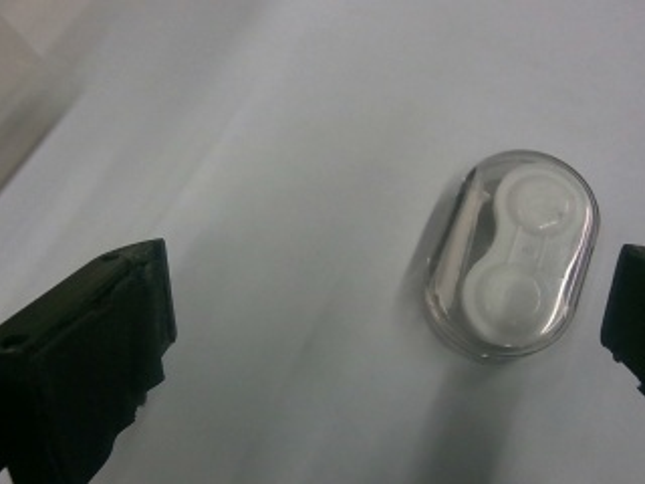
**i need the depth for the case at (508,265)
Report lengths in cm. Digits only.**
12

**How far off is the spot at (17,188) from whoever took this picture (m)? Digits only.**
0.17

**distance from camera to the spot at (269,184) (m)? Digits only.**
0.15

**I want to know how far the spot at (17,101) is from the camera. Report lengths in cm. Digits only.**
18

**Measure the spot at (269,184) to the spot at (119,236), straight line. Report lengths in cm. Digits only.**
5

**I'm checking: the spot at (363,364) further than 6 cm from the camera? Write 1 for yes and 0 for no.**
1

